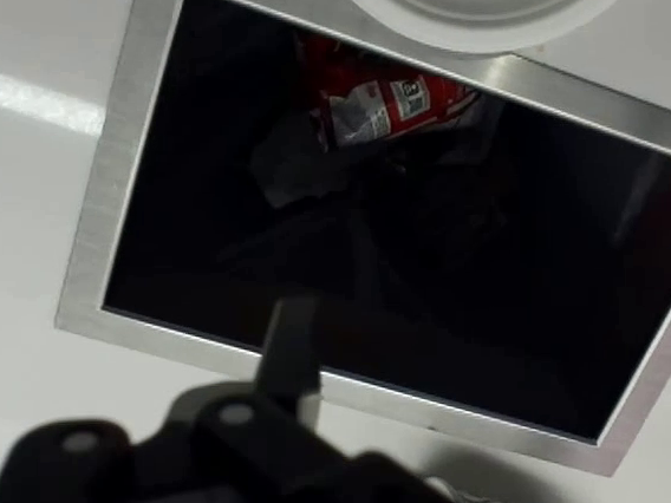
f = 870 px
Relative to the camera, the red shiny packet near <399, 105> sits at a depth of 36.8 cm.
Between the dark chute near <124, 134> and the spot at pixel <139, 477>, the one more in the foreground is the spot at pixel <139, 477>.
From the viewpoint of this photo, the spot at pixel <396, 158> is 38.1 cm away.
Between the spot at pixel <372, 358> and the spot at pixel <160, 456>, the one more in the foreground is the spot at pixel <160, 456>.
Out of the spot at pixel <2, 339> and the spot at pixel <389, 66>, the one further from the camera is the spot at pixel <2, 339>.
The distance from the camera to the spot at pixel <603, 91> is 36.3 cm.
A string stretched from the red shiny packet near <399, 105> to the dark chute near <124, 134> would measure 11.7 cm.
